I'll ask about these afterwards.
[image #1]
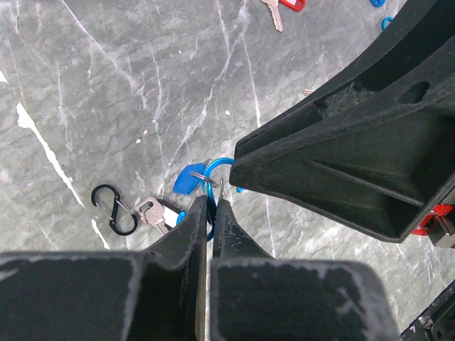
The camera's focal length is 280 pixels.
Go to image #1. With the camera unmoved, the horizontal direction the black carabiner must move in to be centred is right.
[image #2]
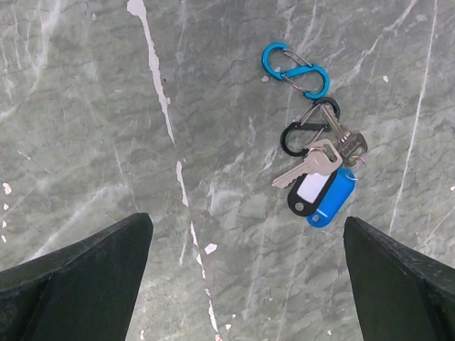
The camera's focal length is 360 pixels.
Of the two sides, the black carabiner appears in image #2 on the right.
